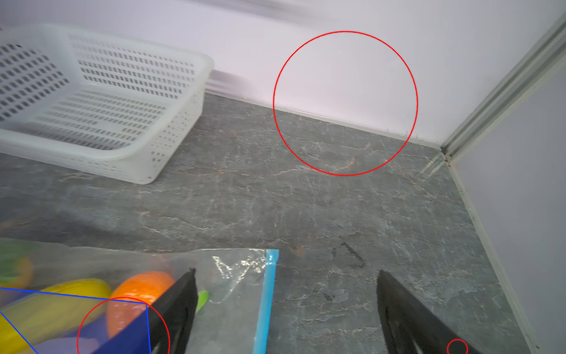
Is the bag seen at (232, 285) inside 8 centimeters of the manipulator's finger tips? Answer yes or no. No.
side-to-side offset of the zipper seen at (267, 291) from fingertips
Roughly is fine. Left 2 centimeters.
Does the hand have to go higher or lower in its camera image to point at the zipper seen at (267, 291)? Down.
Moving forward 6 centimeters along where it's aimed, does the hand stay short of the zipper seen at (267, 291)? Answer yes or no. Yes.
